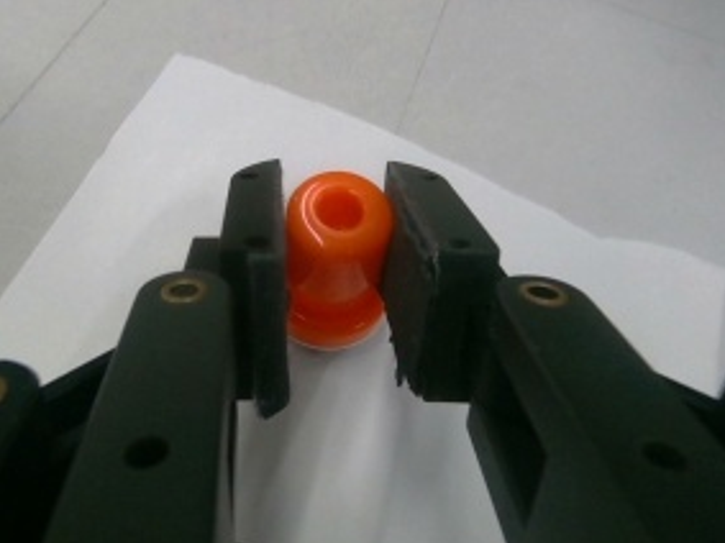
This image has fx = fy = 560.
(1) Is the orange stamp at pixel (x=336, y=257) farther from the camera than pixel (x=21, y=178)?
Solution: nope
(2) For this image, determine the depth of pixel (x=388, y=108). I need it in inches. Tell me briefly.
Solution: The image puts pixel (x=388, y=108) at a depth of 6.0 inches.
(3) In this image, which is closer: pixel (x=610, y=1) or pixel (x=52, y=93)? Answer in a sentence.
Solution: Measured from the camera, the closer of pixel (x=610, y=1) and pixel (x=52, y=93) is pixel (x=52, y=93).
